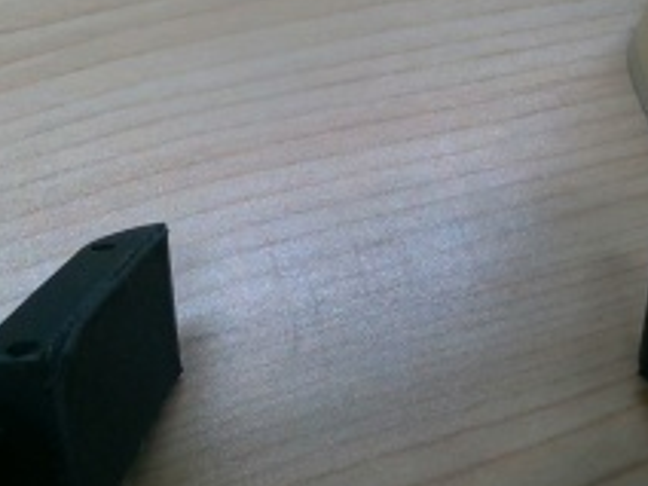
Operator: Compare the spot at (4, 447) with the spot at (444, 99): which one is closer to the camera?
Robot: the spot at (4, 447)
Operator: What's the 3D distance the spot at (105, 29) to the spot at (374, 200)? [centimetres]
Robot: 6.9 centimetres
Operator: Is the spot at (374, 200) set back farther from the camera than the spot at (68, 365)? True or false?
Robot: true
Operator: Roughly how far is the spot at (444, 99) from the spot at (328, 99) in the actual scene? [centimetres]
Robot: 2.3 centimetres
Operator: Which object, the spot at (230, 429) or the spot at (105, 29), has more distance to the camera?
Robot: the spot at (105, 29)
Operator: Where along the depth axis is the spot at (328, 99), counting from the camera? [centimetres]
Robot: 13.0 centimetres
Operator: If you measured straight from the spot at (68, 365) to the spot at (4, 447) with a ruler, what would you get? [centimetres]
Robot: 1.0 centimetres
